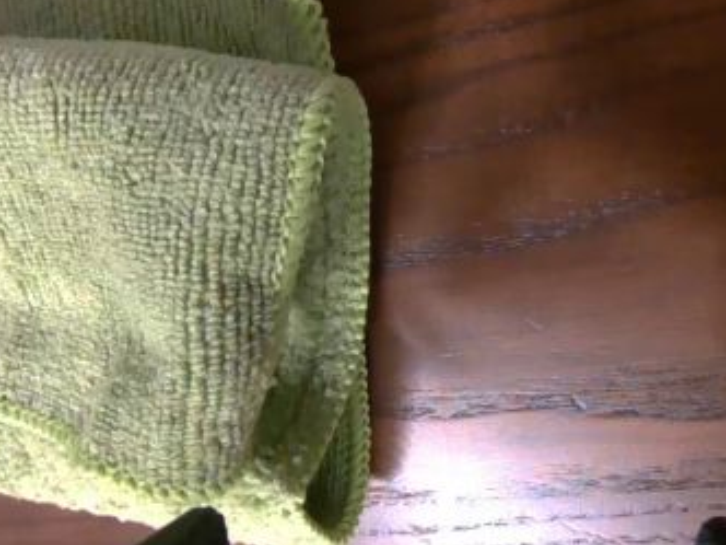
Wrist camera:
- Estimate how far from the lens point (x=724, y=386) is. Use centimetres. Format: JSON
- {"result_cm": 11.1}
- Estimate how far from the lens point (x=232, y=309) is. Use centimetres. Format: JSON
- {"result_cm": 10.6}
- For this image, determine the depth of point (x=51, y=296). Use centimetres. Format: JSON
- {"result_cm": 13.4}
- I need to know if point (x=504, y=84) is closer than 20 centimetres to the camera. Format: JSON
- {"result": true}
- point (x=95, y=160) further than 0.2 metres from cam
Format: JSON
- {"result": false}
